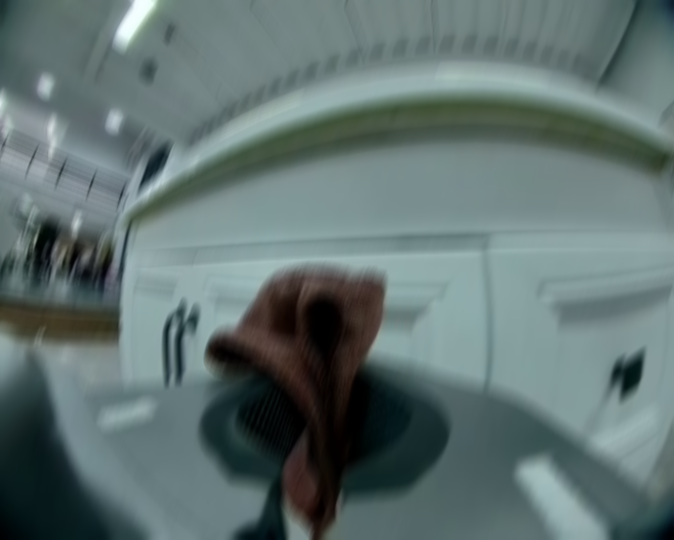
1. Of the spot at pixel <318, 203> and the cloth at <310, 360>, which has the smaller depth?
The cloth at <310, 360> is nearer.
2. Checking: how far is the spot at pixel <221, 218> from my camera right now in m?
Close to 0.194 meters.
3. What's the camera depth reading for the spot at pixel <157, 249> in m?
I'd say 0.248 meters.
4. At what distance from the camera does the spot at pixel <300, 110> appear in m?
It's about 0.134 meters away.
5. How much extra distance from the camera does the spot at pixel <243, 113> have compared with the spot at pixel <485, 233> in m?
Looks like 1.678 meters.
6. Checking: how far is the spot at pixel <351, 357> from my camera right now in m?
It's about 0.082 meters away.
